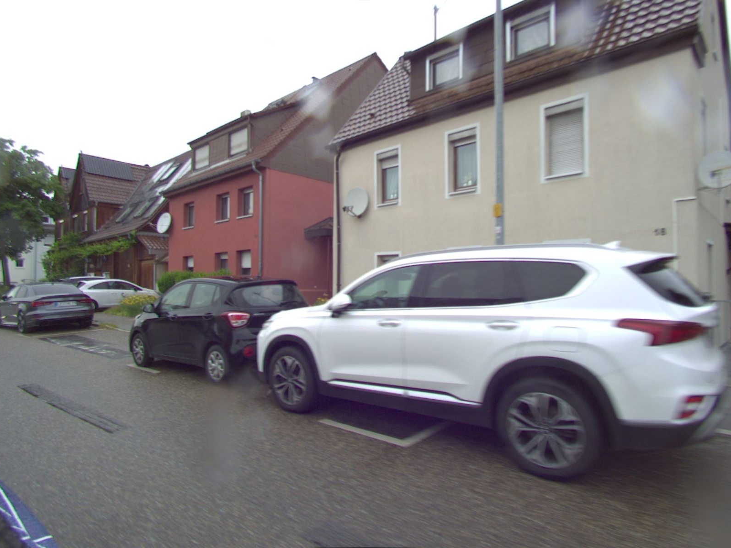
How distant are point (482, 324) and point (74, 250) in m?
34.2

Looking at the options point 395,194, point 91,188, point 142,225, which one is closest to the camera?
point 395,194

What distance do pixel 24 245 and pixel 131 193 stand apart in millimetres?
7246

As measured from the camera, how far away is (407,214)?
11.9m

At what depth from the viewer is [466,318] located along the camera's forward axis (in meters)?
3.66

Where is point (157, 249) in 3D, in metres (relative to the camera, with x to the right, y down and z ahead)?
(-10.86, -1.25, 23.83)

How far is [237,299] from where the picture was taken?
625 cm

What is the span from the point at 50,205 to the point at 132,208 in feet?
18.7

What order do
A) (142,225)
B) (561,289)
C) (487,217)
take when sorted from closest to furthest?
(561,289) → (487,217) → (142,225)

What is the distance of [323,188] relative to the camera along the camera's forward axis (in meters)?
18.4

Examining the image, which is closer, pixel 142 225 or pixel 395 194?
pixel 395 194

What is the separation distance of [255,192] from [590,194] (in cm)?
1172

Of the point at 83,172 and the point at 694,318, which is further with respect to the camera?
the point at 83,172

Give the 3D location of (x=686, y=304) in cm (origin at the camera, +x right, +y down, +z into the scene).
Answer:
(207, 19, 294)

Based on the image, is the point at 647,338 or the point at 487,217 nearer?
the point at 647,338

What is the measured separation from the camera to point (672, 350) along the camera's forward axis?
2.83 meters

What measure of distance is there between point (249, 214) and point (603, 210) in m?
13.1

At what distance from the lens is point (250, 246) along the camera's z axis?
667 inches

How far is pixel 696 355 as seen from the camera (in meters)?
2.84

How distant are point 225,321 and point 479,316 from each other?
3765 mm

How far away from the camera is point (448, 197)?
36.1 feet

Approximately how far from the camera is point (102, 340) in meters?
11.5

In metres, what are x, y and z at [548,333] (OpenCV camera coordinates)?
(1.29, 0.41, 3.21)
